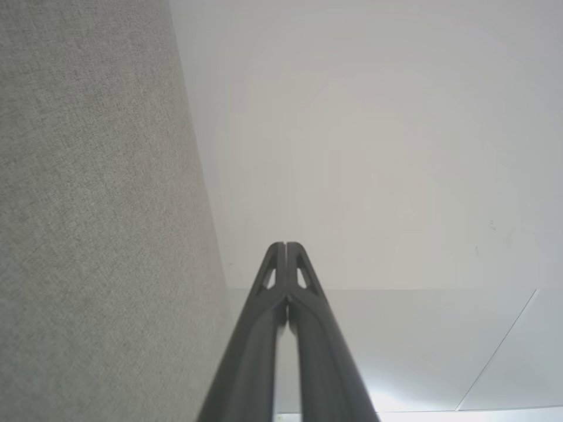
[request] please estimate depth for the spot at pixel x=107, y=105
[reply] About 7.9in
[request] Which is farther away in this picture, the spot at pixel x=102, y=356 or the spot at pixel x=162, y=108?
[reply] The spot at pixel x=162, y=108
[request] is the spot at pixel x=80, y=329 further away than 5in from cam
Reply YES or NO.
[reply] YES
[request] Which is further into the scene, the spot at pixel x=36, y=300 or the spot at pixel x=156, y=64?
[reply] The spot at pixel x=156, y=64
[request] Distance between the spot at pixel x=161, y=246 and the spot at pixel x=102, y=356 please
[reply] About 4.0in
